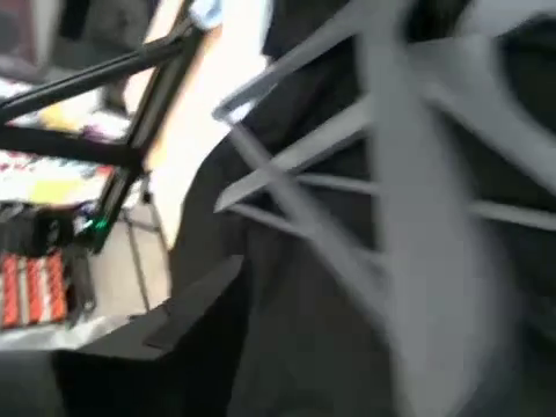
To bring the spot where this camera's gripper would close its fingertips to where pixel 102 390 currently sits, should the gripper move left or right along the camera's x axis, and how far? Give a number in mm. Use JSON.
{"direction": "left", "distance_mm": 40}

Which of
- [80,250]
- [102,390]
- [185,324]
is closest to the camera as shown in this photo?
[102,390]

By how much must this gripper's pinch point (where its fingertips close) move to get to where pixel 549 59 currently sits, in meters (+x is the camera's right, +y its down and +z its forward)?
(0.132, -0.102, 0.088)

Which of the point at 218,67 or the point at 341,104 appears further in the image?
the point at 218,67

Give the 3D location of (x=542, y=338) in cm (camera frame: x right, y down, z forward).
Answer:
(4.7, 2.3, 6.2)

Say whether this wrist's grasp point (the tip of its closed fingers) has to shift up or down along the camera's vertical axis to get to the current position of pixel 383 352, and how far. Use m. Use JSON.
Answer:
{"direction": "down", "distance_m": 0.087}

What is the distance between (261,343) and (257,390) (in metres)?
0.048

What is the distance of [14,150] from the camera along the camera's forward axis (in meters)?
0.528

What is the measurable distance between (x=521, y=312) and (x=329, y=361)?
0.860 feet

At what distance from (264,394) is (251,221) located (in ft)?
0.565

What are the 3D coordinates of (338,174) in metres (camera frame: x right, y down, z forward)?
(0.052, -0.029, 0.317)

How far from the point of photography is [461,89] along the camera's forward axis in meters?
0.229

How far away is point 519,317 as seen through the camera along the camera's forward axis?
6.8 centimetres

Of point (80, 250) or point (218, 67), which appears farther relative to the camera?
point (80, 250)

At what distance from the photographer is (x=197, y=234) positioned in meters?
0.500

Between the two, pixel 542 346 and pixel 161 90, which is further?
pixel 161 90

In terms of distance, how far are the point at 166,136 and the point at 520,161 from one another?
20.98 inches

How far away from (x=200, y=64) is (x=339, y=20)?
0.959 ft

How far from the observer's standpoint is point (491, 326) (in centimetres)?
7.7

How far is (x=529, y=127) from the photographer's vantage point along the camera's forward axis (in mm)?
204

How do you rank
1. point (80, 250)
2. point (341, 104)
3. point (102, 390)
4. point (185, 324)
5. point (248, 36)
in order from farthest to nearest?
point (80, 250) > point (248, 36) > point (341, 104) > point (185, 324) > point (102, 390)

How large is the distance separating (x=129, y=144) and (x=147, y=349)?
2.179ft

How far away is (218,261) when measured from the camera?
1.492ft

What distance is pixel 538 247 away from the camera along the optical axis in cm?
19.5

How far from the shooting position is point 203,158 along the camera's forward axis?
51.9cm

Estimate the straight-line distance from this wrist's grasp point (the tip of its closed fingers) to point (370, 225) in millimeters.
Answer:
188

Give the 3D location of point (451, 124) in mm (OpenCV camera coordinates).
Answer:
(112, -55, 233)
